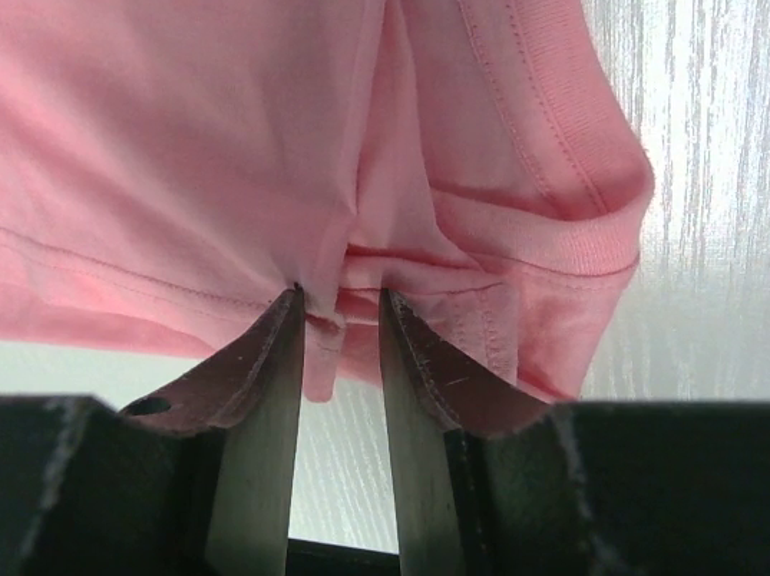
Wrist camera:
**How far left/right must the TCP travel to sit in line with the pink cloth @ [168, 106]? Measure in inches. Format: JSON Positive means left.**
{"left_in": 1.8}

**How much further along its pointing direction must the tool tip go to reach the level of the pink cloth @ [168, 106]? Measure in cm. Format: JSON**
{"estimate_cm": 4.0}

